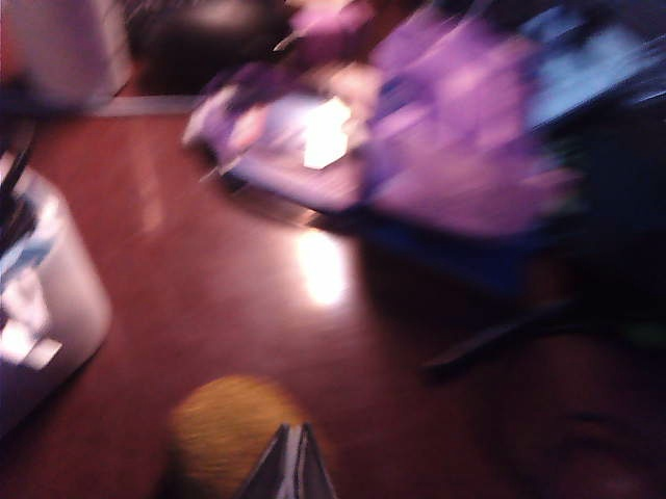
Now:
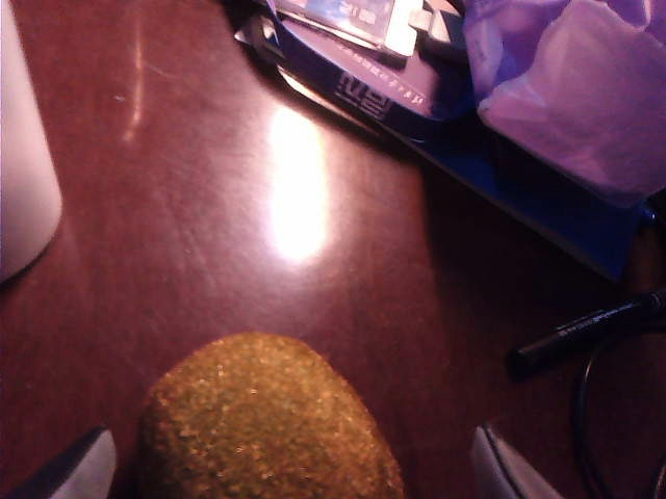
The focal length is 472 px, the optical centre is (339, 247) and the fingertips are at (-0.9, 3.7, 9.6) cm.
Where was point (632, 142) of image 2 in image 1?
[497, 201]
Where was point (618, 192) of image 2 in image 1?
[493, 236]
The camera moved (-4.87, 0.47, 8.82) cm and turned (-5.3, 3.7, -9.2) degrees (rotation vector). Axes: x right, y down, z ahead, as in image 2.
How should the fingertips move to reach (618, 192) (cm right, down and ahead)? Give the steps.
In image 1: (493, 236)
Lens distortion: small
Corrected for the turn = (493, 236) rotated by (5.3, -3.7, 9.2) degrees = (464, 215)
Parallax in x = 464 - 618 = -154 px
Pixels from centre = 464 - 339 = 125 px
Depth = (focal length × move right - pixels from centre × move ahead) / parallax = (472 × (-4.87) - 125 × 8.82) / (-154) = (-2298.64 - 1102.5) / (-154) = -3401.14 / (-154) = 22.1 cm
Right of the camera = (x - centre x) × depth / focal length = (618 - 339) × 22.1 / 472 = 13.1 cm
Down from the camera = (y - centre y) × depth / focal length = (192 - 247) × 22.1 / 472 = -2.6 cm
Offset = (right, down, depth) - fingertips = (13.1, -2.6, 22.1) - (-0.9, 3.7, 9.6) = (14.0, -6.3, 12.5) cm
Between the fingers? no
